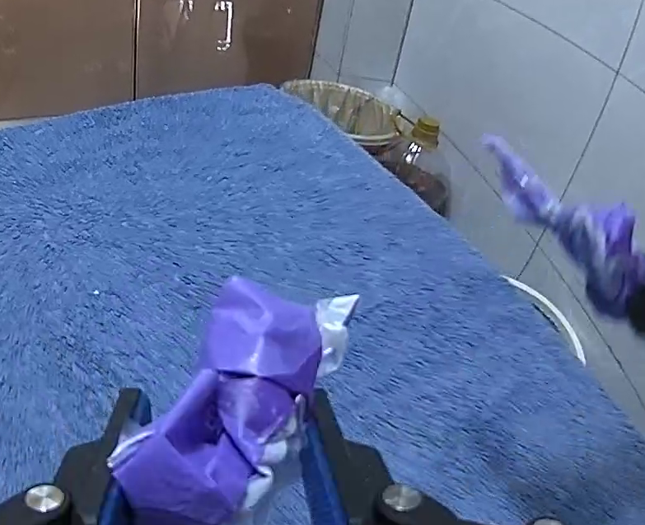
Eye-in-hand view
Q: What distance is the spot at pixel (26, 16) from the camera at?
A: 93.1 centimeters.
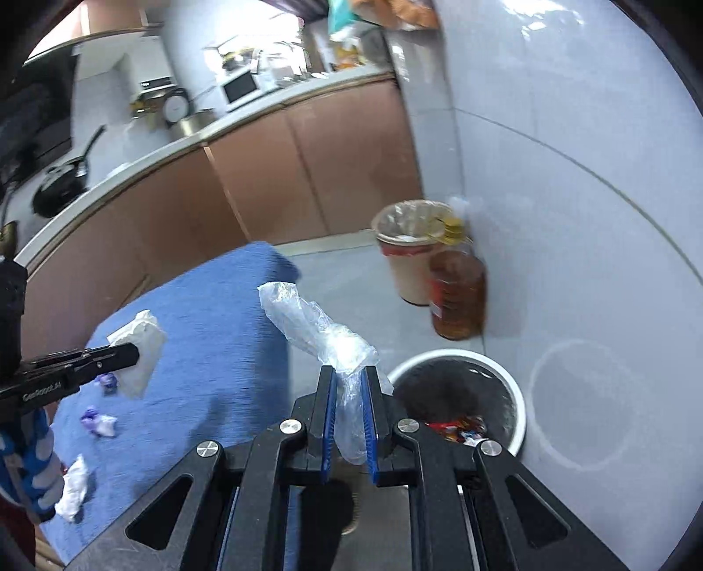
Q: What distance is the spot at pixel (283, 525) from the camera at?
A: 4.8 centimeters.
